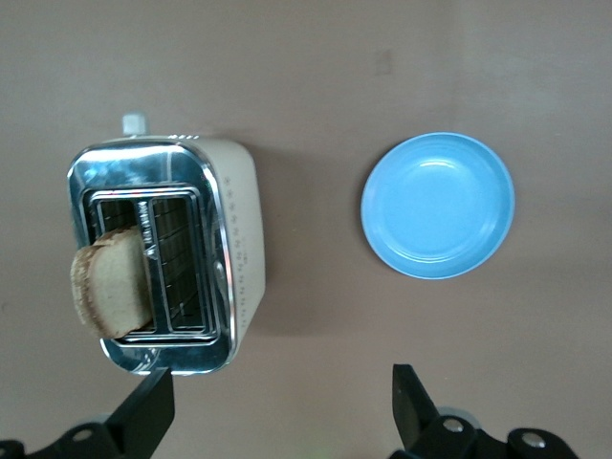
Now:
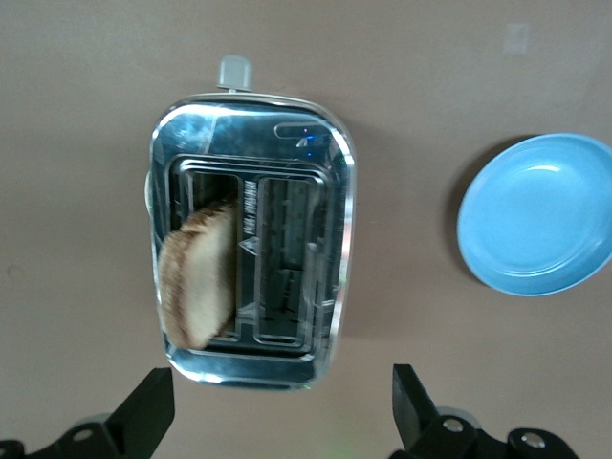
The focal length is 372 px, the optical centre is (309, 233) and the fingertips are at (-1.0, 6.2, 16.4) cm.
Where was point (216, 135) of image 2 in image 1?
[110, 171]
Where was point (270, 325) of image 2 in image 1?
[187, 319]
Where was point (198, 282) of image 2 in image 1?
[108, 284]
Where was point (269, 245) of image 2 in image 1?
[169, 251]
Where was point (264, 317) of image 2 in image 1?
[183, 314]
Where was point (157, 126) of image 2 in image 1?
[69, 170]
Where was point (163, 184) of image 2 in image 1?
[79, 213]
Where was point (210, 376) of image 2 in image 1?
[141, 366]
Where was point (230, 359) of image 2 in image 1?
[153, 348]
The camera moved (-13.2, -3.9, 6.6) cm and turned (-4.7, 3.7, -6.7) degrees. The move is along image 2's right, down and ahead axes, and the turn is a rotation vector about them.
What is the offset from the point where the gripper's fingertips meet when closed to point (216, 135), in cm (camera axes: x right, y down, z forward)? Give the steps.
In image 1: (110, 171)
Lens distortion: small
Corrected for the turn = (110, 171) rotated by (4.7, -3.7, 6.7) degrees = (85, 110)
Disparity in x = 85 − 216 = -131 px
Pixels from centre = 85 − 309 = -224 px
Depth = (focal length × move right − pixels from centre × move ahead) / disparity = (372 × (-13.2) − (-224) × 6.6) / (-131) = (-4910.4 − (-1478.4)) / (-131) = -3432 / (-131) = 26.2 cm
Right of the camera = (x − centre x) × depth / focal length = (216 − 309) × 26.2 / 372 = -6.5 cm
Down from the camera = (y − centre y) × depth / focal length = (135 − 233) × 26.2 / 372 = -6.9 cm
Offset = (right, down, depth) − fingertips = (-6.5, -6.9, 26.2) − (-1.0, 6.2, 16.4) = (-5.5, -13.1, 9.8) cm
Between the fingers? no
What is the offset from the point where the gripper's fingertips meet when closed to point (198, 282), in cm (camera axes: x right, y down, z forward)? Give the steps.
In image 1: (108, 284)
Lens distortion: small
Corrected for the turn = (108, 284) rotated by (4.7, -3.7, 6.7) degrees = (74, 229)
Disparity in x = 74 − 198 = -124 px
Pixels from centre = 74 − 309 = -235 px
Depth = (focal length × move right − pixels from centre × move ahead) / disparity = (372 × (-13.2) − (-235) × 6.6) / (-124) = (-4910.4 − (-1551)) / (-124) = -3359.4 / (-124) = 27.1 cm
Right of the camera = (x − centre x) × depth / focal length = (198 − 309) × 27.1 / 372 = -8.1 cm
Down from the camera = (y − centre y) × depth / focal length = (282 − 233) × 27.1 / 372 = 3.6 cm
Offset = (right, down, depth) − fingertips = (-8.1, 3.6, 27.1) − (-1.0, 6.2, 16.4) = (-7.1, -2.6, 10.7) cm
Between the fingers? no
